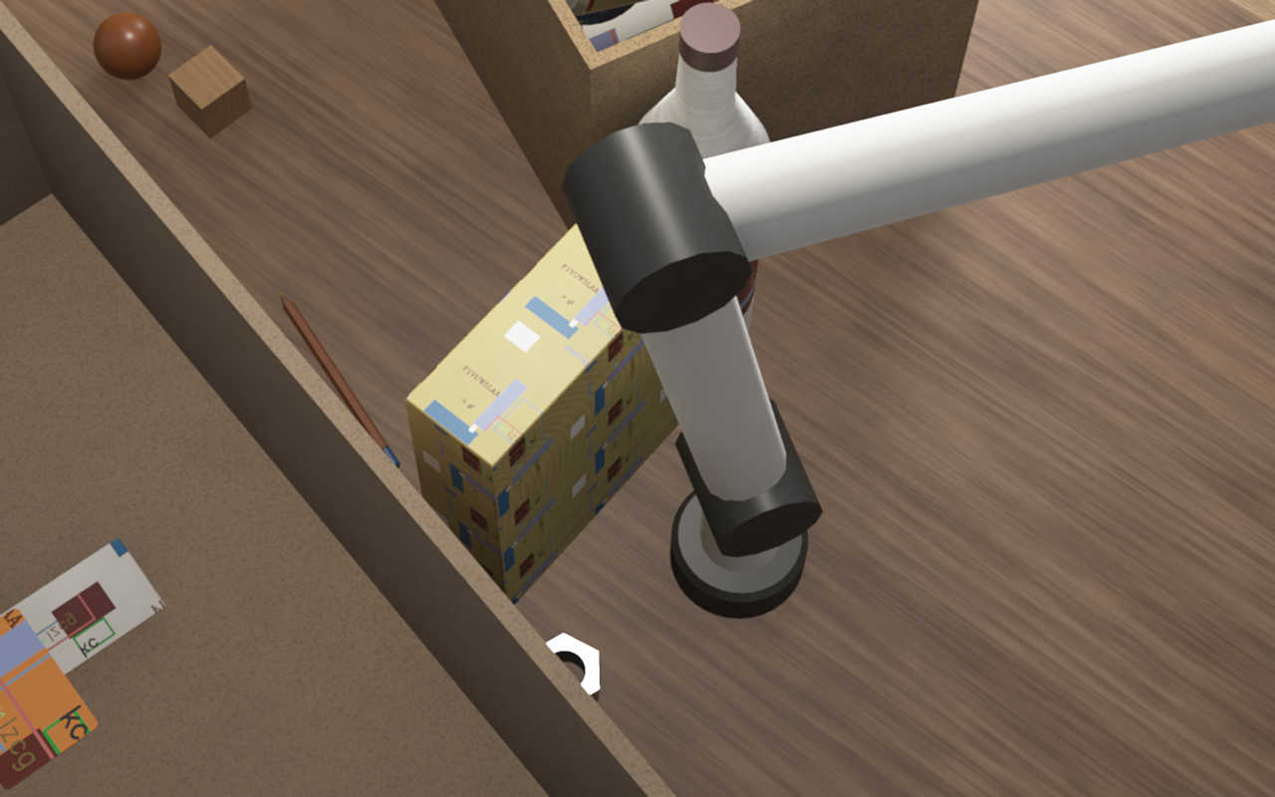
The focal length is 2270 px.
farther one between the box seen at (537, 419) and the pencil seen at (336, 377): The pencil
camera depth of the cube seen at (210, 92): 142 centimetres
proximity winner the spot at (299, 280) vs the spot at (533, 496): The spot at (533, 496)
